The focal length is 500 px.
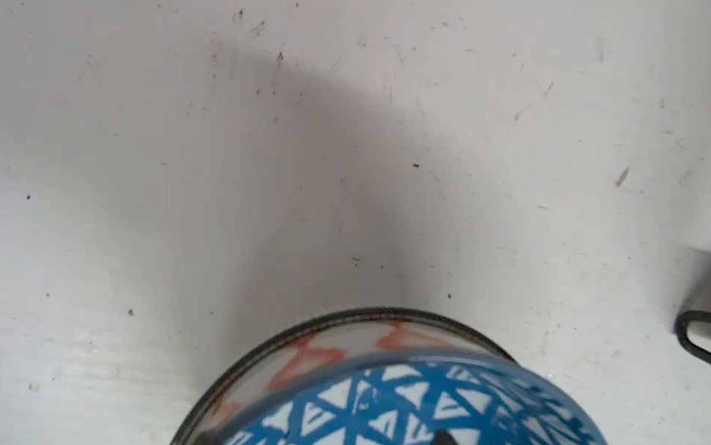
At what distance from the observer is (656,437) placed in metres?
0.23

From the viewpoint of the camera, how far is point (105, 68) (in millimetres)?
155

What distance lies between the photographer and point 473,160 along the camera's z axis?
0.625ft

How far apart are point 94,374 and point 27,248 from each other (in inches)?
1.81

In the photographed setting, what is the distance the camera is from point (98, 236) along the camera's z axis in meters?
0.16

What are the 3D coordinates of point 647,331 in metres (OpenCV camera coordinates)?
(0.119, 0.040, 0.221)

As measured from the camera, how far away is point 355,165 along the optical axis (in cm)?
18.0

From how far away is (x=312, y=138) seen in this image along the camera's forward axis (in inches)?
6.89

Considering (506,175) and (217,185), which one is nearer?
(217,185)

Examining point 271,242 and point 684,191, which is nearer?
point 271,242

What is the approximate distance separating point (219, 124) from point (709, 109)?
19.5 cm

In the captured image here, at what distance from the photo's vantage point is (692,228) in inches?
8.56

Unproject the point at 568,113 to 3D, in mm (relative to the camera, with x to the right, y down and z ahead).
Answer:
(81, -41, 196)

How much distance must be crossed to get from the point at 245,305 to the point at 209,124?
61mm

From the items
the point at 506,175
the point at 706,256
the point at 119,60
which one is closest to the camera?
the point at 119,60

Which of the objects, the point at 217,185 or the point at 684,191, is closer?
the point at 217,185

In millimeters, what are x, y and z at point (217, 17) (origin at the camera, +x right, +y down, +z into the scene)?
(-47, -65, 161)

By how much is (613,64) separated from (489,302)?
0.10 m

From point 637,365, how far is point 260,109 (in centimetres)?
18.2

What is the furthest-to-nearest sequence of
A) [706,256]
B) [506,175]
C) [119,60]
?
1. [706,256]
2. [506,175]
3. [119,60]

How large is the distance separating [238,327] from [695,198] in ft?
0.62

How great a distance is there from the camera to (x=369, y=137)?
0.590ft

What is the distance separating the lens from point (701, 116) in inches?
8.27
